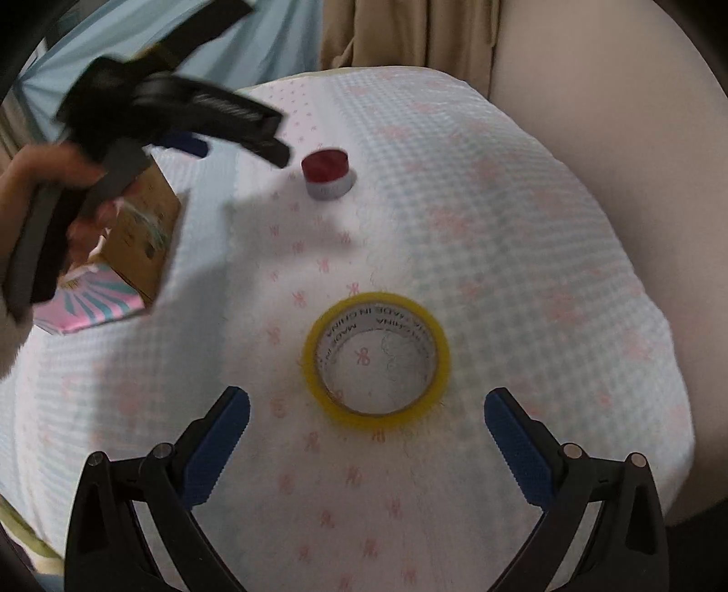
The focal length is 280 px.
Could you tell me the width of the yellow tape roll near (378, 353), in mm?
around 93 mm
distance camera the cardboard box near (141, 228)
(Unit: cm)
around 23.1 cm
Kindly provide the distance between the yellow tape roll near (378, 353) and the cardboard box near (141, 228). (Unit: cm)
around 29.4 cm
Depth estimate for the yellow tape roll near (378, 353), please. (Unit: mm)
around 209 mm
